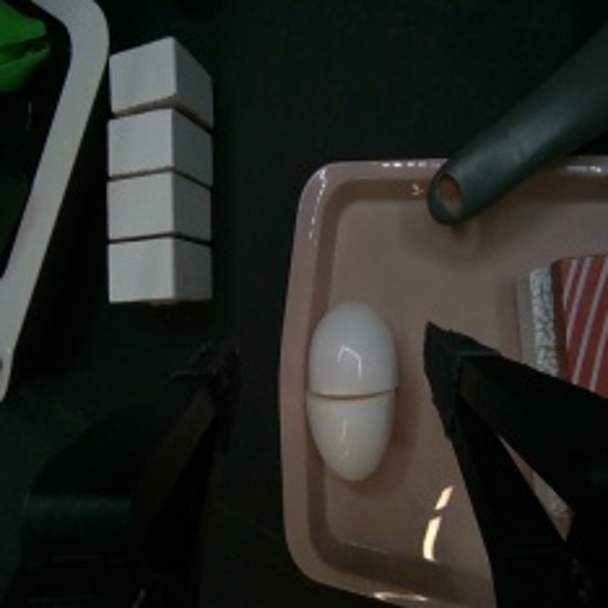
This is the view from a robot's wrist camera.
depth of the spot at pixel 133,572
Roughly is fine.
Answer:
Maybe 7 cm.
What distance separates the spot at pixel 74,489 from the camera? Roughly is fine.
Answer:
That's 7 cm.
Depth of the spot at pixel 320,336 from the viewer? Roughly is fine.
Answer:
Roughly 19 cm from the viewpoint.
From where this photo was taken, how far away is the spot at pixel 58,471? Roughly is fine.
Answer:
The depth is 8 cm.
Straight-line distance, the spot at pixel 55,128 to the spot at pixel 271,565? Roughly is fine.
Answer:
That's roughly 22 cm.
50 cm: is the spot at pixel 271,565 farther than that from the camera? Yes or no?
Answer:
no
